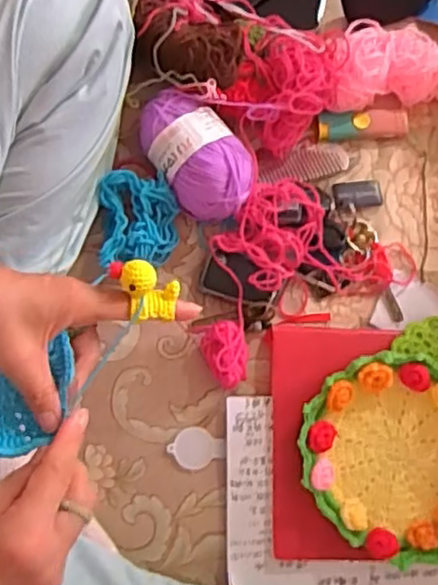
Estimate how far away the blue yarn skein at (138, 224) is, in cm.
54.1
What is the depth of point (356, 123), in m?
0.570
